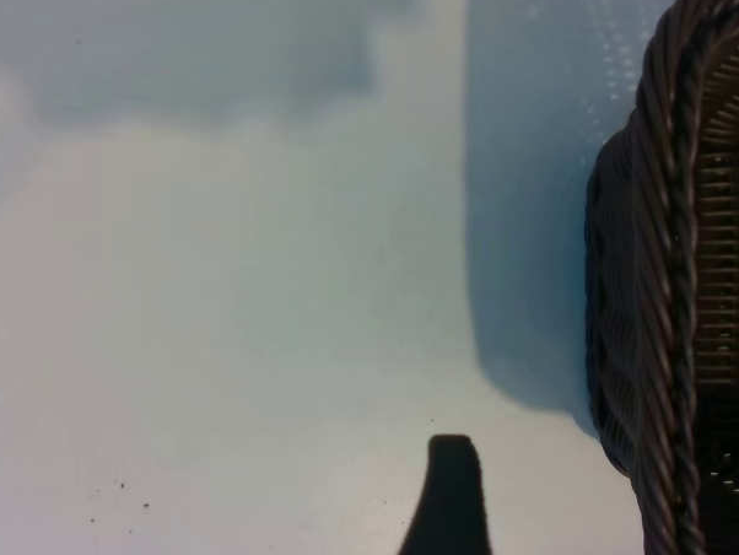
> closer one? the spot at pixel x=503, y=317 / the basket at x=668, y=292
The basket at x=668, y=292 is the nearer one.
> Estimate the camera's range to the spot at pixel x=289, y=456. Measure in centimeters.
The depth is 28.5 centimeters.
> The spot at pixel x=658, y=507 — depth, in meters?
It's roughly 0.206 meters from the lens.
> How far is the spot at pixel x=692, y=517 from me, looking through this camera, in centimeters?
It's about 20.7 centimeters away.
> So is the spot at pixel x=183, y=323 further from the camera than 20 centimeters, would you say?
yes
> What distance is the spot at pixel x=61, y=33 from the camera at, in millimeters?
Approximately 259 millimeters.
